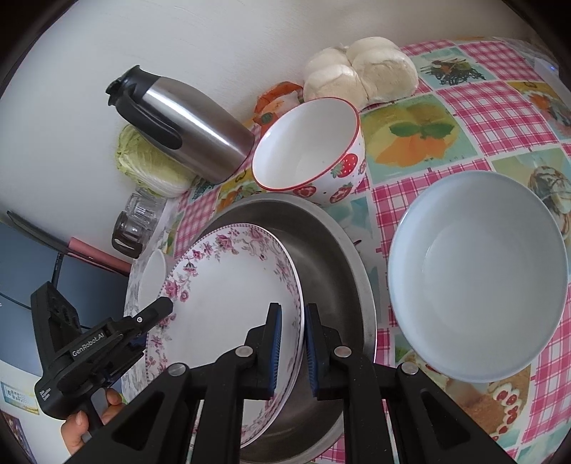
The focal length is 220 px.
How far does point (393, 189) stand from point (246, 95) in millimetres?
398

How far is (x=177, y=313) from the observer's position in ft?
0.65

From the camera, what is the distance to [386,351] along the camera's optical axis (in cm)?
13.7

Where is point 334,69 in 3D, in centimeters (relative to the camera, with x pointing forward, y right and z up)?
(17.7, 5.0, 20.1)

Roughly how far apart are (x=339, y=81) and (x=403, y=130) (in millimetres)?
88

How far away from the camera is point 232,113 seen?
0.42m

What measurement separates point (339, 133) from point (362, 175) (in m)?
0.05

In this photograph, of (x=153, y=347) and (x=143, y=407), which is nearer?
(x=143, y=407)

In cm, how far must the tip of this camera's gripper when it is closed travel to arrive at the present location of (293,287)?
1.5

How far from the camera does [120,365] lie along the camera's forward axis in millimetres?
154

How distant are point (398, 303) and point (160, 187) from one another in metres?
0.47

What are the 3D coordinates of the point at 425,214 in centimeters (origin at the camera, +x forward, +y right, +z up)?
(10.9, 7.9, 2.2)

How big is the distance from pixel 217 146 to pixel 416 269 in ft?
1.08

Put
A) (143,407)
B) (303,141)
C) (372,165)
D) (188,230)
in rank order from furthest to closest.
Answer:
1. (188,230)
2. (303,141)
3. (372,165)
4. (143,407)

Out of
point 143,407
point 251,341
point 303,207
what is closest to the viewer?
point 143,407

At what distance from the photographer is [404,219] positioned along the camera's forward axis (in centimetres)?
11.0

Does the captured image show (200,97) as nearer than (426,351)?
No

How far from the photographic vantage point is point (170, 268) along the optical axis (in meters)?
0.26

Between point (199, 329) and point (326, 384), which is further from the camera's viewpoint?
point (199, 329)

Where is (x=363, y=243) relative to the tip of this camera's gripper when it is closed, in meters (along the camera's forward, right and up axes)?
(0.048, 0.061, 0.043)

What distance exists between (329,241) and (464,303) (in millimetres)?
96

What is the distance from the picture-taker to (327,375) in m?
0.07

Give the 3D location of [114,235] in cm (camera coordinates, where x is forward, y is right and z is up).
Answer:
(46.4, -48.3, 4.3)

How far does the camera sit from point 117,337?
0.12 metres

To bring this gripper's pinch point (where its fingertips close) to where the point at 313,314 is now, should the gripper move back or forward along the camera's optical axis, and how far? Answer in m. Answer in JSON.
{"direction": "back", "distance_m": 0.024}

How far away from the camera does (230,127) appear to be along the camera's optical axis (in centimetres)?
31.5

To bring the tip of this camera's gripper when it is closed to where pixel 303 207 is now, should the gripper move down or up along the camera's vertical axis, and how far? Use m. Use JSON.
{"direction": "up", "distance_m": 0.068}
